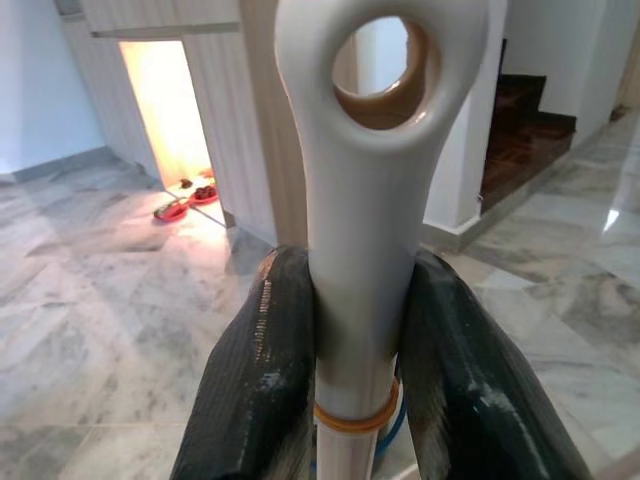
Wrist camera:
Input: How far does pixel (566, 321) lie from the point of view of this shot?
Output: Estimated at 42.3 in.
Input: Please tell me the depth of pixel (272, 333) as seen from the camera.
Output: I'd estimate 2.5 in.
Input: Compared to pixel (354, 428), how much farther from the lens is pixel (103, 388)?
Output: Pixel (103, 388) sits 35.8 in further back.
